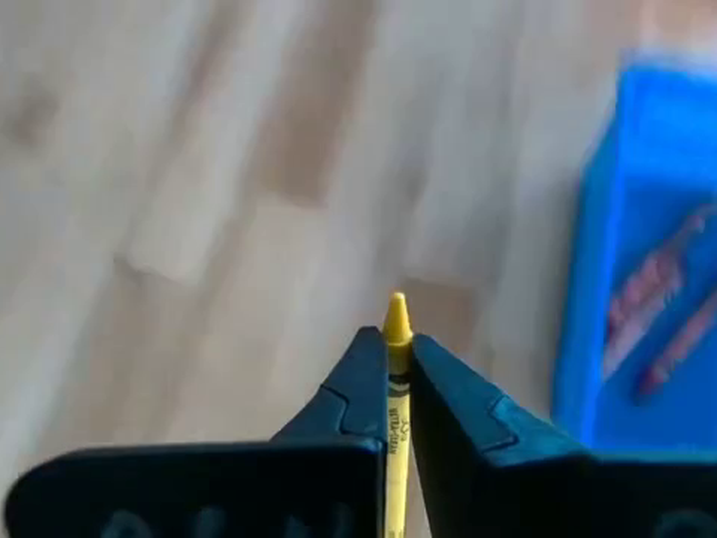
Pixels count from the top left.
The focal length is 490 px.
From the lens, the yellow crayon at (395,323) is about 10.1 cm away.
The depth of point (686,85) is 18.9 cm.
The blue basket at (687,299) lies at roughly 21.2 cm from the camera.
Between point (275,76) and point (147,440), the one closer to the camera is point (147,440).
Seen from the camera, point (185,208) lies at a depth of 22.4 cm.
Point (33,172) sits 22.7 cm from the camera.
